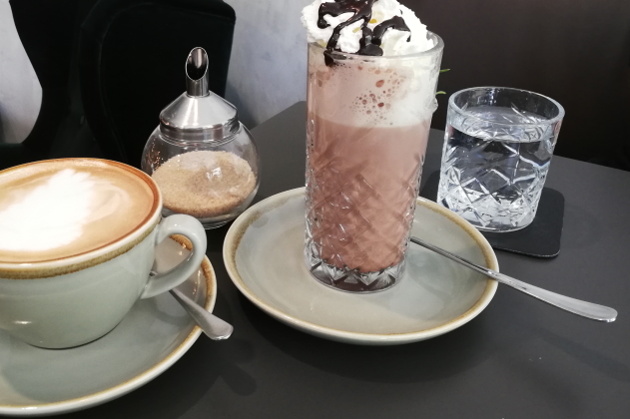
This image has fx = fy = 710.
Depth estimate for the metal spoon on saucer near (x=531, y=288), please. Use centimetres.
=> 39.9 centimetres.
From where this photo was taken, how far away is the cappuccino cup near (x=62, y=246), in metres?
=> 0.346 metres.
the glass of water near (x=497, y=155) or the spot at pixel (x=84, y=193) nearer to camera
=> The spot at pixel (x=84, y=193).
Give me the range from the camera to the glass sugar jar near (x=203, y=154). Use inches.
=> 20.9 inches.
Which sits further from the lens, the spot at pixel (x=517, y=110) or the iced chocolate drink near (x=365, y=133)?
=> The spot at pixel (x=517, y=110).
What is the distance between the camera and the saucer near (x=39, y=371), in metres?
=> 0.363 metres.
